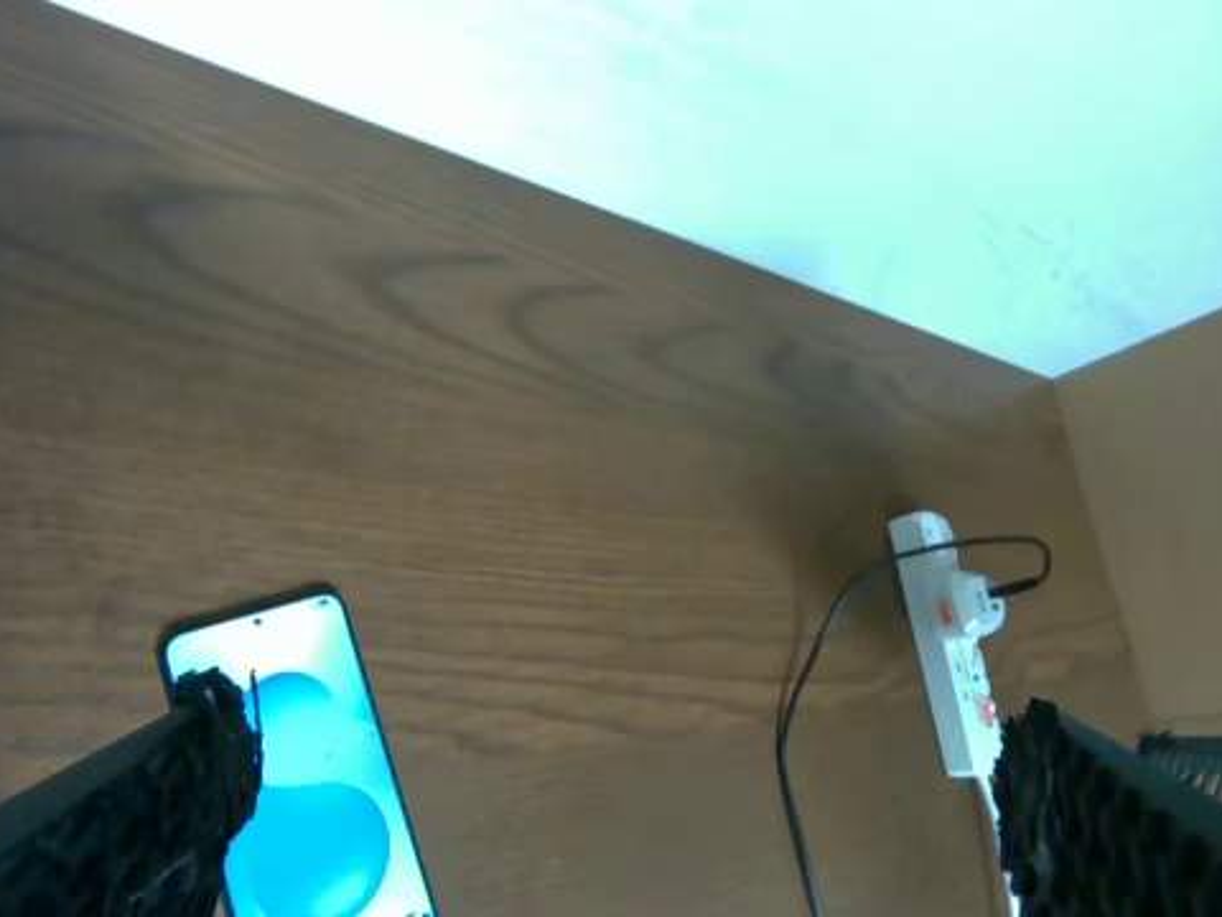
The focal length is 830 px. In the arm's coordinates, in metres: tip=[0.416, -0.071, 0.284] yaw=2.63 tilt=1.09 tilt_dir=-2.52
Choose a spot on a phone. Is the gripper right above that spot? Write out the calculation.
Phone: pixel (324, 857)
Where the gripper would land: (114, 835)
Error right in the image ~ 0.075 m
Error up in the image ~ -0.005 m
Image right, in the arm's axes = (cos(yaw), sin(yaw)) = (cos(2.63), sin(2.63)) = (-0.872, 0.490)
Image up, in the arm's axes = (-sin(yaw), cos(yaw)) = (-0.490, -0.872)
Move = error right * image right + error up * image up = 0.075 * (-0.872, 0.490) + (-0.005) * (-0.490, -0.872) = (-0.063, 0.041) m
Goal = tip + move = (0.416, -0.071) + (-0.063, 0.041) = (0.353, -0.030) m
Length of the move = sqrt((-0.063)**2 + 0.041**2) = 0.075 m
Lined up (within 0.02 m)? 0.075 >= 0.02, so no
